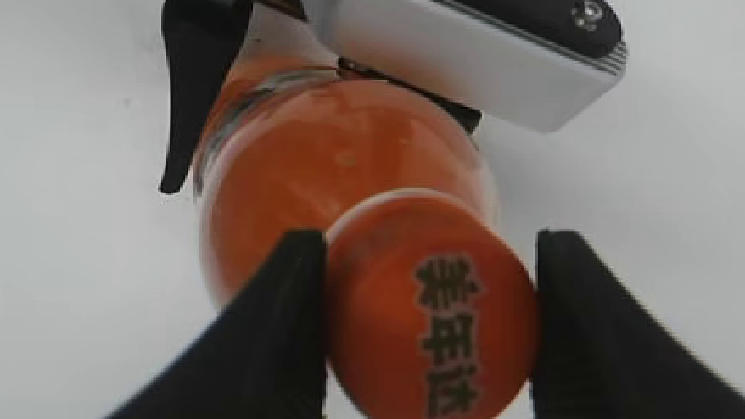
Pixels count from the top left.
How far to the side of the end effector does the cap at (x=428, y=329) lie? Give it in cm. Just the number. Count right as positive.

-0.1

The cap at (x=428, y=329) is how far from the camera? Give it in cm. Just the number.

10.3

